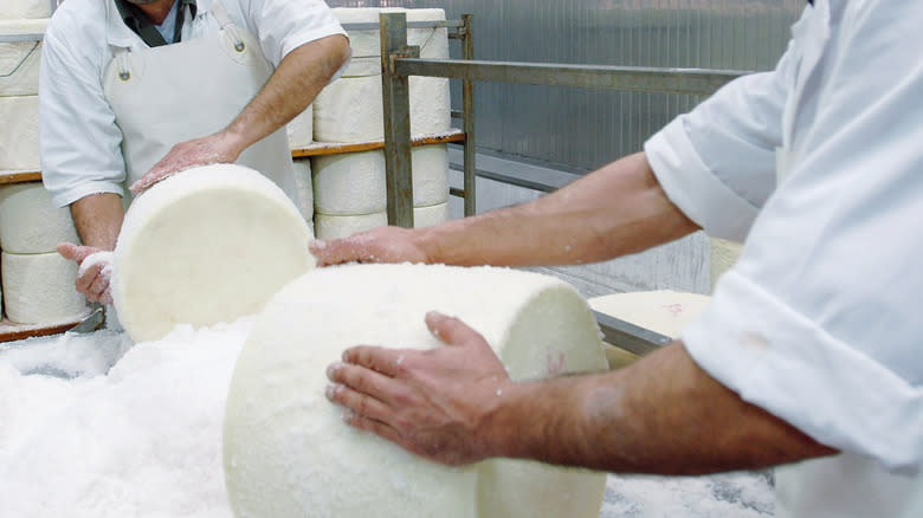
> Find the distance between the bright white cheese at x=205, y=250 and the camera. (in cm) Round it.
176 cm
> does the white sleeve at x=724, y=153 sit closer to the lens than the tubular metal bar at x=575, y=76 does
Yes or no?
Yes
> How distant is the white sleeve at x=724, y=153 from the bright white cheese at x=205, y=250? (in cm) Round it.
72 cm
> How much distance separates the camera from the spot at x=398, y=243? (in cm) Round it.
162 cm
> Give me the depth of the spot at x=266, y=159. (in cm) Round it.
235 cm
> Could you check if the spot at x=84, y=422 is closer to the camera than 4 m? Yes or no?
Yes
